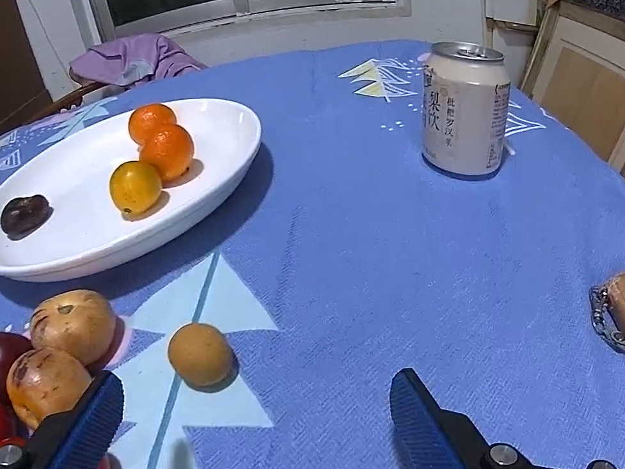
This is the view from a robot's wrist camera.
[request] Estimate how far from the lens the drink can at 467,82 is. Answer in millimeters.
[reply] Looks like 207 mm.
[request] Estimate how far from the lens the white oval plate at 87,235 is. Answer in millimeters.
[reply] Looks like 270 mm.
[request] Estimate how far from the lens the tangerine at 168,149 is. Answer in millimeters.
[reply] Looks like 276 mm.
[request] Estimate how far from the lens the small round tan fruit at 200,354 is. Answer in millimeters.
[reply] Looks like 163 mm.
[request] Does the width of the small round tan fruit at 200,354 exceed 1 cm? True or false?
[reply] True.
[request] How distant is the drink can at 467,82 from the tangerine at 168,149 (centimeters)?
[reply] Close to 21.4 cm.
